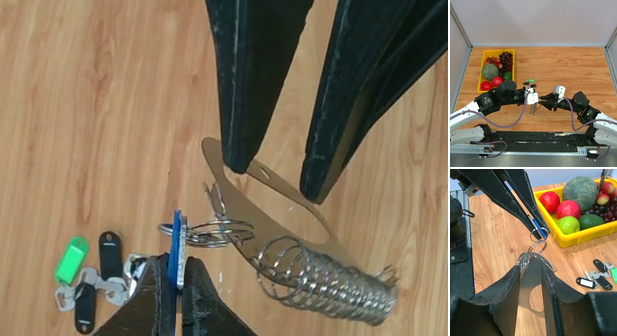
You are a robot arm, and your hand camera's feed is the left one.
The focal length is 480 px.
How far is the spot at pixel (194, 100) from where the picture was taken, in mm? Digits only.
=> 430
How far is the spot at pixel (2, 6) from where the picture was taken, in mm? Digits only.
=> 554
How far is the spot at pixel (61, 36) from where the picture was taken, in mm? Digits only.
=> 507
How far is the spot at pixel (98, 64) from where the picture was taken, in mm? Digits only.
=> 480
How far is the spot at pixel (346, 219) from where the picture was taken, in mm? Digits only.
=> 360
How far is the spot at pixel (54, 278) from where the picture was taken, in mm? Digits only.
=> 442
